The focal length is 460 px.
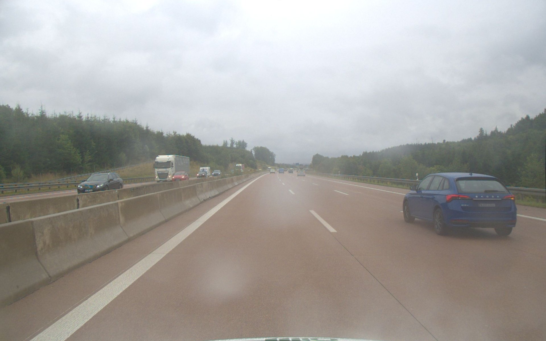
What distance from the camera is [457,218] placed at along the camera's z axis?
33.2ft

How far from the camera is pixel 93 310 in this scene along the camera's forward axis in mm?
4933

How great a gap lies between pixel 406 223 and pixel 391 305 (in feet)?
27.1

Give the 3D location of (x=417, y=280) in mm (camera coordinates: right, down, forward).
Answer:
(1944, 1491, 6377)

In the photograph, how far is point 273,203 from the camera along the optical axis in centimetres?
2011

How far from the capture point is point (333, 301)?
210 inches

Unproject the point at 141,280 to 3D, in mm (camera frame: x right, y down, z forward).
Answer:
(-1837, 1455, 6212)

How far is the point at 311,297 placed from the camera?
5.53 meters

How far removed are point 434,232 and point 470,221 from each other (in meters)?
1.95

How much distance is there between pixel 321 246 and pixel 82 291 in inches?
187

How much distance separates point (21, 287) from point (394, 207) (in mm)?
15561

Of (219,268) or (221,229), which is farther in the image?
(221,229)

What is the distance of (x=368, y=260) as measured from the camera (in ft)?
25.6

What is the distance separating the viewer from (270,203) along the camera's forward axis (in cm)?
2015

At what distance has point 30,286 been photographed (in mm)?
5578

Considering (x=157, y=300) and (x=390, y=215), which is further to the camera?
(x=390, y=215)

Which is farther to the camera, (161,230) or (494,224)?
(161,230)

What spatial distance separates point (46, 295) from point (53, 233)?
1.36 m

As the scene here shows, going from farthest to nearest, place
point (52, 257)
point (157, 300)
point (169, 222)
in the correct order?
point (169, 222) → point (52, 257) → point (157, 300)

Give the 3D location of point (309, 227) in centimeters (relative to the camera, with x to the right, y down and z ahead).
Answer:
(86, 151, 1224)

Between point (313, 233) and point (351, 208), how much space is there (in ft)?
24.7

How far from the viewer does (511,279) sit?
256 inches

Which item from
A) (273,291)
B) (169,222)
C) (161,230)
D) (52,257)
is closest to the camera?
(273,291)
